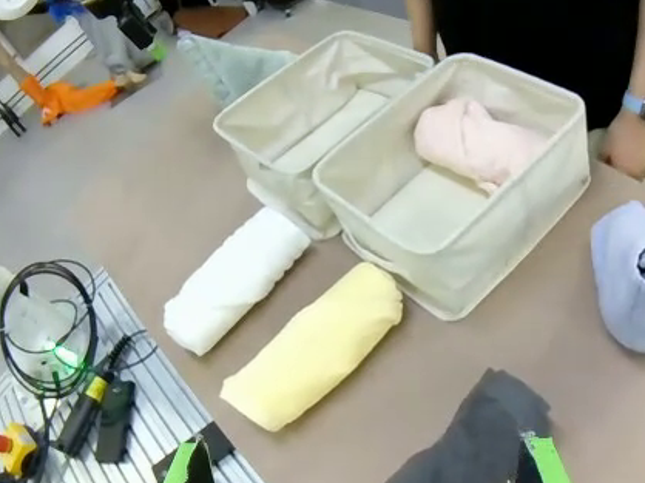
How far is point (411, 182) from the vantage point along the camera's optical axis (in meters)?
0.787

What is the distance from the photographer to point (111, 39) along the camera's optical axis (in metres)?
3.074

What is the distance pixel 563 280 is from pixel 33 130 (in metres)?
3.868

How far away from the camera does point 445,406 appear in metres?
0.581

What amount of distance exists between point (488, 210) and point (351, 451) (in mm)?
300

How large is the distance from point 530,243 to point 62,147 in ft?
10.553

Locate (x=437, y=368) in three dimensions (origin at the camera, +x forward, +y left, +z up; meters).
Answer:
(0.612, -0.128, -0.142)

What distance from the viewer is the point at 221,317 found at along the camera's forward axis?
0.706 metres

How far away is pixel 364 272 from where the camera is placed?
2.114 ft

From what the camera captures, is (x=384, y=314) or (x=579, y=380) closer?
(x=579, y=380)

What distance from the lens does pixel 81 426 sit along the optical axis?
0.906 metres

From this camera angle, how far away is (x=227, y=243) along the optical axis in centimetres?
75.2

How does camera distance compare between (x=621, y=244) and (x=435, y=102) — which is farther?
(x=435, y=102)

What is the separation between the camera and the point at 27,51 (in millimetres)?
3600

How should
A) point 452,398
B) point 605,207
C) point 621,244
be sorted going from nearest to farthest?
point 621,244
point 452,398
point 605,207

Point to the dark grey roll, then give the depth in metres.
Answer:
[462, 465], 0.470 metres

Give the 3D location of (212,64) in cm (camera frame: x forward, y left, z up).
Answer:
(93.0, 19.3, 30.7)

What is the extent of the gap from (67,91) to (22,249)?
120.9cm
